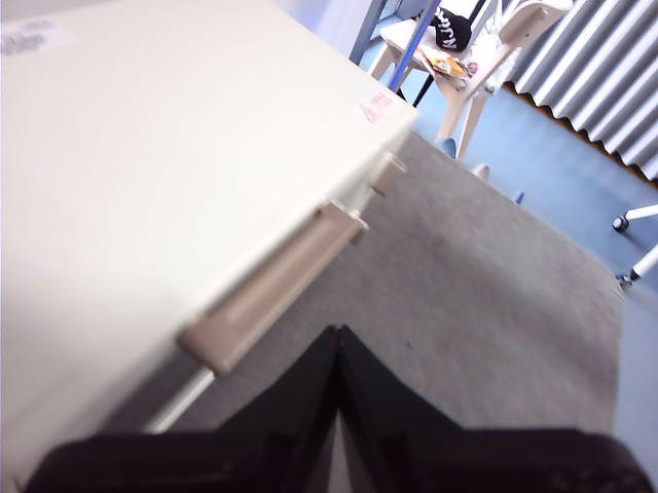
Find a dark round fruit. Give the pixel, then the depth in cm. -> can't see any dark round fruit
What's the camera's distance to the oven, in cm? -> not in view
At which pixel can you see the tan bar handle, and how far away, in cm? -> (276,291), 25.3 cm
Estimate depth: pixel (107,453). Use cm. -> 5.5 cm
